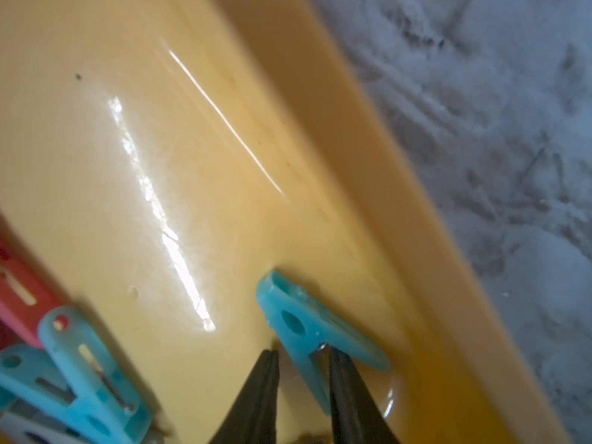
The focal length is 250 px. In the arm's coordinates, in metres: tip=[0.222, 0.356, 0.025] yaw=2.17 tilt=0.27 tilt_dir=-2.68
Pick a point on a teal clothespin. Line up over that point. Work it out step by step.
Teal clothespin: at (308, 330)
Spot straight below the gripper: (306, 363)
Offset right in the picture ≈ 0.000 m
Offset up in the picture ≈ 0.016 m
Picture right, in the arm's axes = (cos(yaw), sin(yaw)) = (cos(2.17), sin(2.17)) = (-0.564, 0.826)
Picture up, in the arm's axes = (-sin(yaw), cos(yaw)) = (-0.826, -0.564)
Move = offset right × picture right + offset up × picture up = 0.000 × (-0.564, 0.826) + 0.016 × (-0.826, -0.564) = (-0.013, -0.009) m
Target = tip + move = (0.222, 0.356) + (-0.013, -0.009) = (0.209, 0.347) m
Length of the move = √((-0.013)² + (-0.009)²) = 0.016 m
Lined up to begin with (within 0.02 m)? 0.016 < 0.02, so yes
